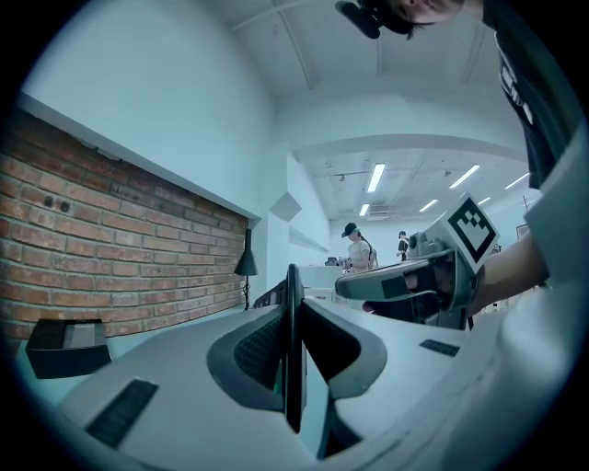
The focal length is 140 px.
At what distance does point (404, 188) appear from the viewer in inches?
137.91

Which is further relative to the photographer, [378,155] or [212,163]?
[378,155]

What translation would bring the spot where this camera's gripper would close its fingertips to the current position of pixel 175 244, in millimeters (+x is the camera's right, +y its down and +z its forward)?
(-563, -5, 420)

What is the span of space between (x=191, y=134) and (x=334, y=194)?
3965mm

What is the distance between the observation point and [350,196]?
4149mm

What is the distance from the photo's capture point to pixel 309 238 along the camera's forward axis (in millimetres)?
2473

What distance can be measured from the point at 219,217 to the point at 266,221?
0.340 metres

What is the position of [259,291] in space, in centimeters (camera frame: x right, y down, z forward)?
(-25.4, 41.4, 94.2)

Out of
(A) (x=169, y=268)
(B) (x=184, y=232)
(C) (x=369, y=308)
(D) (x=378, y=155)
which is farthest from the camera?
(D) (x=378, y=155)

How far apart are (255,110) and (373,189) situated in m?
3.227

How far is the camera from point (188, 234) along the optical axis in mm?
599

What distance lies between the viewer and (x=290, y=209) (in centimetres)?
122.5

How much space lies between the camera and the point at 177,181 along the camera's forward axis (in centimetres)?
47.4

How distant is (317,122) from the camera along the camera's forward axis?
113.8 cm

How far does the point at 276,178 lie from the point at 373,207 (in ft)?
16.489

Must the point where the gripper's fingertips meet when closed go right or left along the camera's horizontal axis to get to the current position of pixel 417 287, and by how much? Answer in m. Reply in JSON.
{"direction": "right", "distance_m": 0.112}

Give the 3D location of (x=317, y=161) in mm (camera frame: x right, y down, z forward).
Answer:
(482, -1484, 2616)

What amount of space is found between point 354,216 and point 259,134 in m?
5.119

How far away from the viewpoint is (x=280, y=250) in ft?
3.828

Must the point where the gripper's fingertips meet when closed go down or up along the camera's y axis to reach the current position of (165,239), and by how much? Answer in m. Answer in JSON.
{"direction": "up", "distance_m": 0.028}

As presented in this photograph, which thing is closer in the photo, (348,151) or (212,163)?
(212,163)

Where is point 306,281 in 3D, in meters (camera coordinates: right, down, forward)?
(0.132, 0.532, 1.512)

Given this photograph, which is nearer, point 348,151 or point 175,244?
point 175,244

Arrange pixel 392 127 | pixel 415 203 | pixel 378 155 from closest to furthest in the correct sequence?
pixel 392 127
pixel 378 155
pixel 415 203

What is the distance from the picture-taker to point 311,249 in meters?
3.274

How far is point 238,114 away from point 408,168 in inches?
149.47

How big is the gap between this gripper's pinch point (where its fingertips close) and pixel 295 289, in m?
0.017
